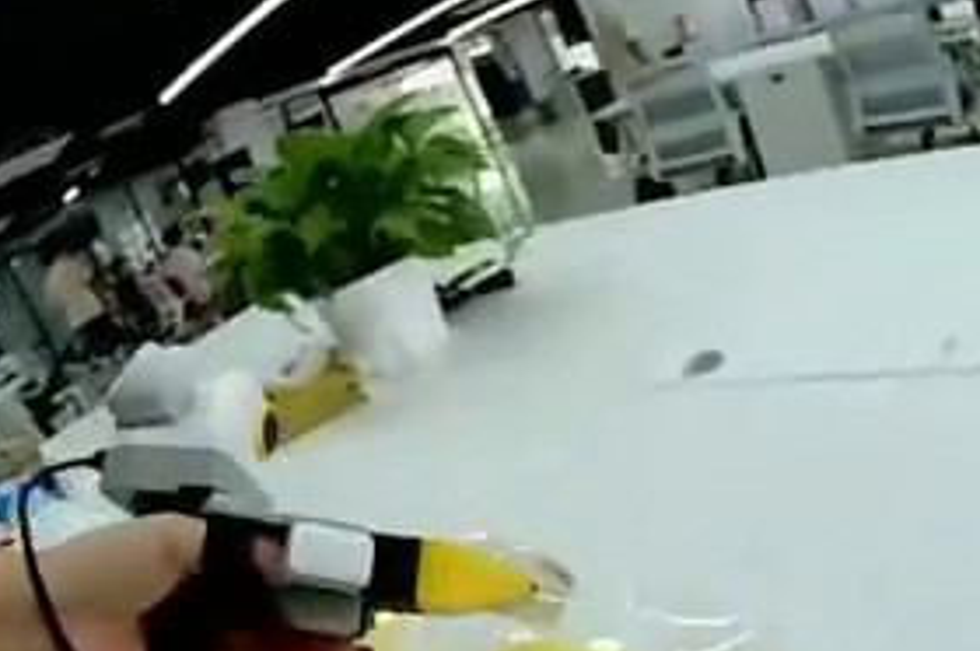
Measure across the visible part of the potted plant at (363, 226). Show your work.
Actual span ≈ 28.7 cm
Opposite edges: (317, 303), (434, 108)
Span in the image = √((434 − 317)² + (303 − 108)²) = 227 px
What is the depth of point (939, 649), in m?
0.251
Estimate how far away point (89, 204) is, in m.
5.536
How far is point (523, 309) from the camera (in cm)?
95.6
